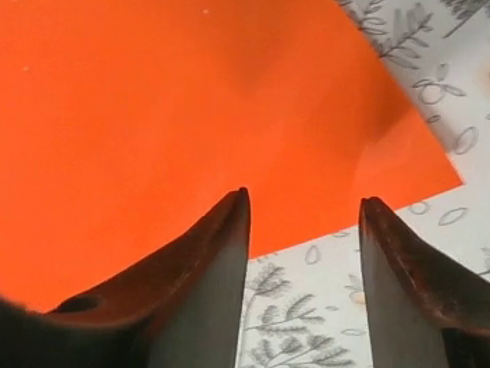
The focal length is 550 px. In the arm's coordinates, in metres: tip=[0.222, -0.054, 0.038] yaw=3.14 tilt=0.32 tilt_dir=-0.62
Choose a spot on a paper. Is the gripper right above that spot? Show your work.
Paper: at (70, 13)
Spot straight below the gripper: (327, 144)
Error right in the picture: about -0.078 m
Error up in the picture: about 0.035 m
Picture right, in the arm's axes = (cos(yaw), sin(yaw)) = (cos(3.14), sin(3.14)) = (-1.000, 0.002)
Picture up, in the arm's axes = (-sin(yaw), cos(yaw)) = (-0.002, -1.000)
Move = error right * picture right + error up * picture up = -0.078 * (-1.000, 0.002) + 0.035 * (-0.002, -1.000) = (0.078, -0.035) m
Target = tip + move = (0.222, -0.054) + (0.078, -0.035) = (0.300, -0.089) m
Length of the move = sqrt(0.078^2 + (-0.035)^2) = 0.085 m
Lined up (within 0.02 m)? 0.085 >= 0.02, so no
